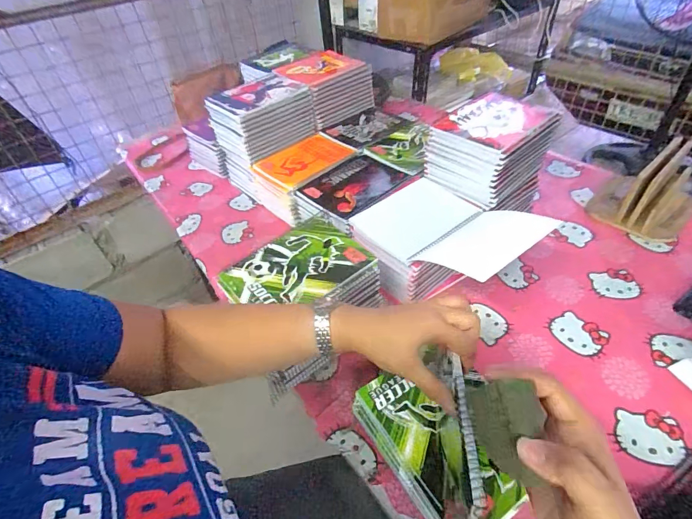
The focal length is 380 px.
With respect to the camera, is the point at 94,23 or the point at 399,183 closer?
the point at 399,183

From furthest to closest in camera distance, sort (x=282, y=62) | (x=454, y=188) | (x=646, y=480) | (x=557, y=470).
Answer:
(x=282, y=62), (x=454, y=188), (x=646, y=480), (x=557, y=470)

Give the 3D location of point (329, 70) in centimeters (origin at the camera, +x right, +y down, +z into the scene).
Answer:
(-4.4, -48.4, 97.1)

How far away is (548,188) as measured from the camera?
0.910 meters

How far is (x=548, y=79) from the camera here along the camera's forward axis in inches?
66.57

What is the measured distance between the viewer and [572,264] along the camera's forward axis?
724 millimetres

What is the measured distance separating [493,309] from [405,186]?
11.33 inches

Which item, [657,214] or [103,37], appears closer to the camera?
[657,214]

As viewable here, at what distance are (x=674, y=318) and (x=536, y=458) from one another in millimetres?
582

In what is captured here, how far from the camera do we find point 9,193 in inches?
44.05

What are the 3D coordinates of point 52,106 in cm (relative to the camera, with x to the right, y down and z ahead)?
(-84.5, -44.0, 109.0)

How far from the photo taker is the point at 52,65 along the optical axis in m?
1.029

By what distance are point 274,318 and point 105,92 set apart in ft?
3.712

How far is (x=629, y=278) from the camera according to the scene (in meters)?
0.687

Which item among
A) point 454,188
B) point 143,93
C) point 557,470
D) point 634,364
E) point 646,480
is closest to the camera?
point 557,470

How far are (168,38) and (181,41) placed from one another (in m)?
0.037

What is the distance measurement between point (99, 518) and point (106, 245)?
4.236ft

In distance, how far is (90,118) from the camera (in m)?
1.150

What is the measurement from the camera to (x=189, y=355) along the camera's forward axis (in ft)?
1.277

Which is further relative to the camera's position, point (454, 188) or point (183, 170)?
point (183, 170)

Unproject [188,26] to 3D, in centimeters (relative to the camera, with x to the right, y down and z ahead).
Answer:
(-49.0, -72.8, 118.1)

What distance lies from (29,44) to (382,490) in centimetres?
131.1

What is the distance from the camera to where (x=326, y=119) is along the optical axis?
3.186ft
